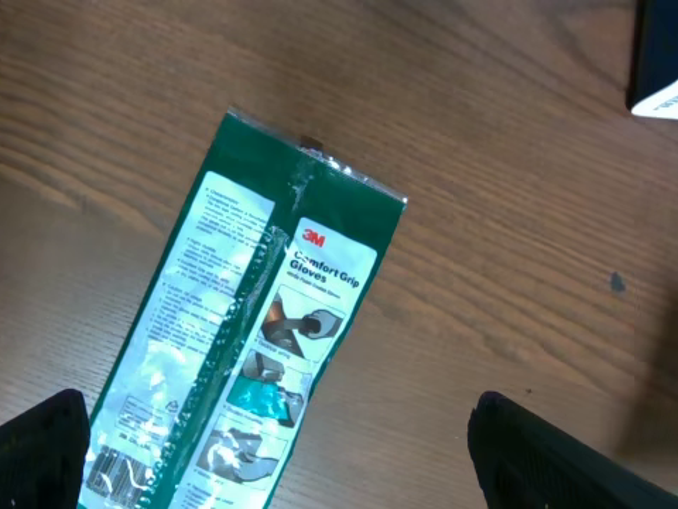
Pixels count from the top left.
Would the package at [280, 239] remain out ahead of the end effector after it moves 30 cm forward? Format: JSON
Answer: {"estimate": false}
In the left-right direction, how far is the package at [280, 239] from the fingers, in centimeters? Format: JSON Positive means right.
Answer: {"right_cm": 0.3}
